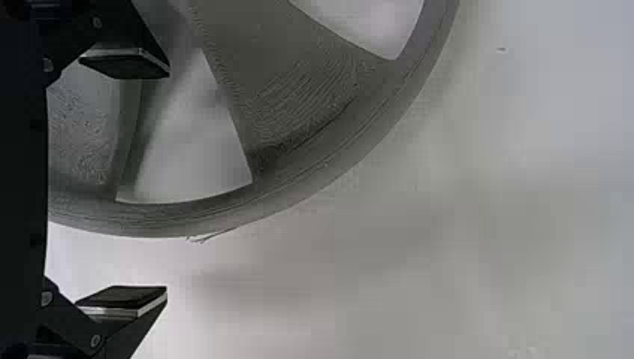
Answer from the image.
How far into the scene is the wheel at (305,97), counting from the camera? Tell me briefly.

Around 0.162 m.

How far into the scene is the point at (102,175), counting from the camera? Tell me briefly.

Around 0.173 m.

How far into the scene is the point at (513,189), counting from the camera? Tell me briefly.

Around 0.171 m.

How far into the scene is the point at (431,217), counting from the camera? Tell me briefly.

Around 0.174 m.

